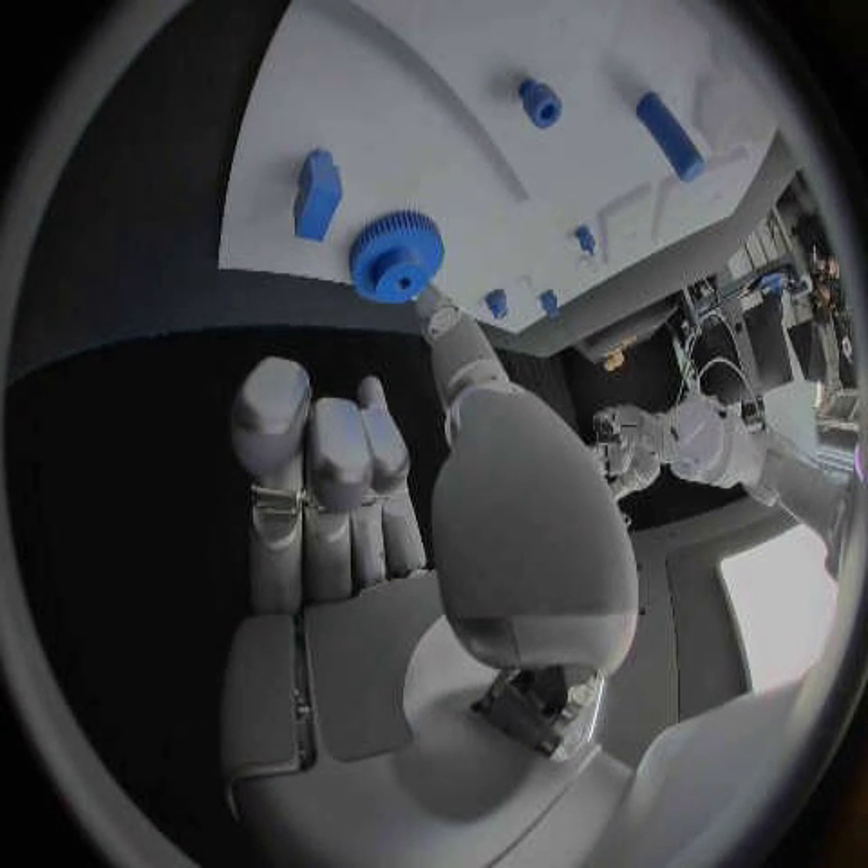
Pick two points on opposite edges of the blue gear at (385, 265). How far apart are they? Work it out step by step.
True span ≈ 5.6 cm
Endpoints: (359, 292), (431, 221)
Span in the image = √((431 − 359)² + (292 − 221)²) = 101 px
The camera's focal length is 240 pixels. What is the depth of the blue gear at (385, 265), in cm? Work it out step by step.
Depth = focal length × true span ÷ span in the image = 240 × 5.6 ÷ 101 = 13.3 cm
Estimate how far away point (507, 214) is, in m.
0.134
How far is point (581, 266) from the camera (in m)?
0.219
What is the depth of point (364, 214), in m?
0.108
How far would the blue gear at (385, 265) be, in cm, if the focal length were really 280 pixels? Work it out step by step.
Depth = focal length × true span ÷ span in the image = 280 × 5.6 ÷ 101 = 15.5 cm
